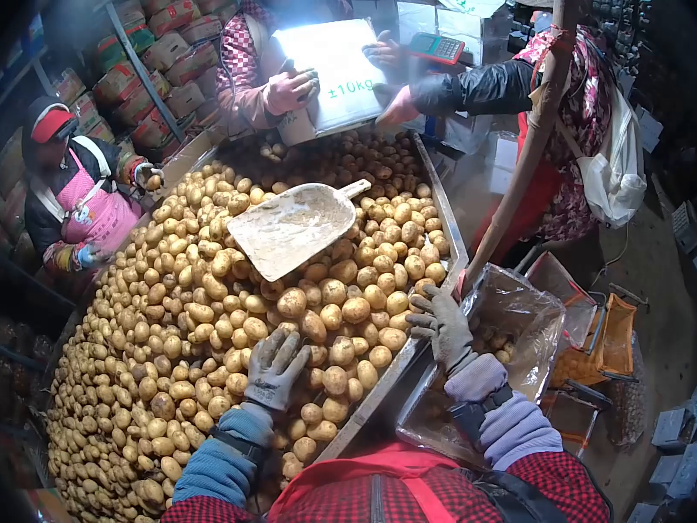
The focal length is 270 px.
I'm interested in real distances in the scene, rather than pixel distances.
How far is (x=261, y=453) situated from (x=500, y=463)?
0.378 metres

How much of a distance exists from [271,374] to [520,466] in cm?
40.1

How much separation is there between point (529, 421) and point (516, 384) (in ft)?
0.748

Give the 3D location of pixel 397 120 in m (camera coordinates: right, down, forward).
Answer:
(0.115, -0.341, 0.576)

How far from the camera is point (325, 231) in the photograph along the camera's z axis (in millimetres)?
584

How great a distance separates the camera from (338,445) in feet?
1.298

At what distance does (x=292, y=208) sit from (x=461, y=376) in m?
0.480

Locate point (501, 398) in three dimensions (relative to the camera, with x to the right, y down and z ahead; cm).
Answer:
(23.4, 21.2, 32.4)

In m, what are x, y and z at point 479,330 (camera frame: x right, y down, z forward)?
(0.386, 0.202, 0.707)

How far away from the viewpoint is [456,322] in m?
0.399

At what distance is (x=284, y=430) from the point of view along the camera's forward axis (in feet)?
1.520

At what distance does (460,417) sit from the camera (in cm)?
32.6

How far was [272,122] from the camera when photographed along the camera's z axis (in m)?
0.564

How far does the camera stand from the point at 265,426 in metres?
0.360

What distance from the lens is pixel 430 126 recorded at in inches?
50.94

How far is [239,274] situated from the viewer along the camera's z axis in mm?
545

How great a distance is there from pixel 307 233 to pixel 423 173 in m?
0.404

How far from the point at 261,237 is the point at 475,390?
1.573 ft
